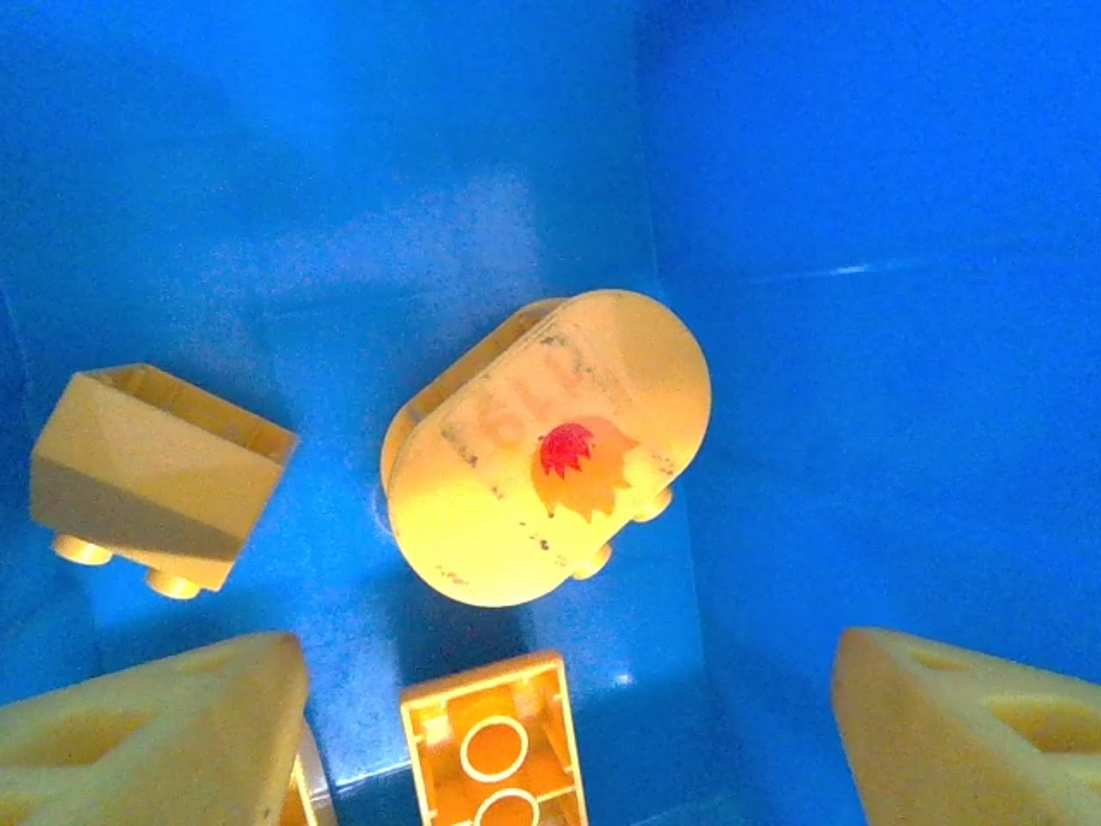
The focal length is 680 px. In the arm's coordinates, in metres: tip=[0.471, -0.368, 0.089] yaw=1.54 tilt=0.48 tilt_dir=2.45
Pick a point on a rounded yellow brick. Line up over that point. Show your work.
Rounded yellow brick: at (551, 448)
Spot straight below the gripper: (520, 600)
Error right in the picture ≈ 0.005 m
Error up in the picture ≈ 0.027 m
Picture right, in the arm's axes = (cos(yaw), sin(yaw)) = (cos(1.54), sin(1.54)) = (0.031, 1.000)
Picture up, in the arm's axes = (-sin(yaw), cos(yaw)) = (-1.000, 0.031)
Move = error right × picture right + error up × picture up = 0.005 × (0.031, 1.000) + 0.027 × (-1.000, 0.031) = (-0.027, 0.006) m
Target = tip + move = (0.471, -0.368) + (-0.027, 0.006) = (0.444, -0.362) m
Distance to move = √((-0.027)² + 0.006²) = 0.028 m
Lined up already (within 0.02 m)? 0.028 ≥ 0.02, so no
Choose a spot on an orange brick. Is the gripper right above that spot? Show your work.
Orange brick: at (494, 752)
Spot straight below the gripper: (520, 600)
Error right in the picture ≈ -0.003 m
Error up in the picture ≈ -0.034 m
Picture right, in the arm's axes = (cos(yaw), sin(yaw)) = (cos(1.54), sin(1.54)) = (0.031, 1.000)
Picture up, in the arm's axes = (-sin(yaw), cos(yaw)) = (-1.000, 0.031)
Move = error right × picture right + error up × picture up = -0.003 × (0.031, 1.000) + (-0.034) × (-1.000, 0.031) = (0.034, -0.004) m
Target = tip + move = (0.471, -0.368) + (0.034, -0.004) = (0.505, -0.372) m
Distance to move = √(0.034² + (-0.004)²) = 0.034 m
Lined up (within 0.02 m)? 0.034 ≥ 0.02, so no
